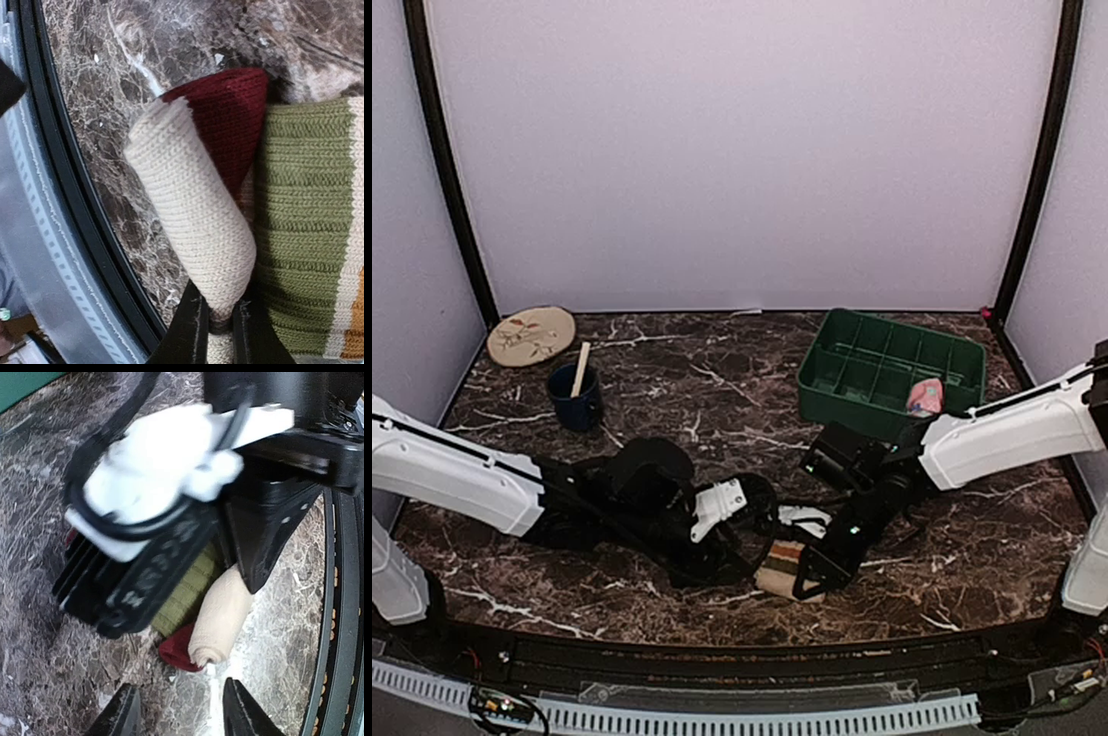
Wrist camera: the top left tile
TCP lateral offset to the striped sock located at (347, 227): right by 3 cm
